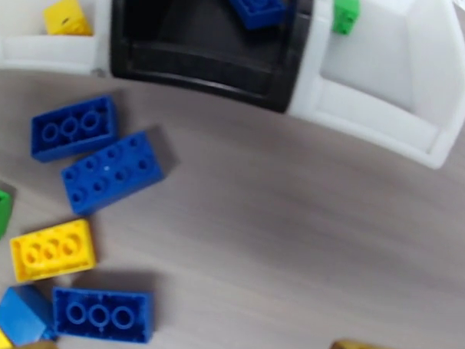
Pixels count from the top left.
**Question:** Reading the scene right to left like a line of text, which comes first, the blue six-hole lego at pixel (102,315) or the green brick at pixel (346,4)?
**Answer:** The green brick

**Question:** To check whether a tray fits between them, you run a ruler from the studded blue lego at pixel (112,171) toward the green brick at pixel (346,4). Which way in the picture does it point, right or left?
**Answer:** Right

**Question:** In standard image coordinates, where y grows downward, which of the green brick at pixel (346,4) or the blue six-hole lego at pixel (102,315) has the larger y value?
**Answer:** The blue six-hole lego

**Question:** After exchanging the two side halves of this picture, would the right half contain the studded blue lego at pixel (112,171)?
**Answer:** Yes

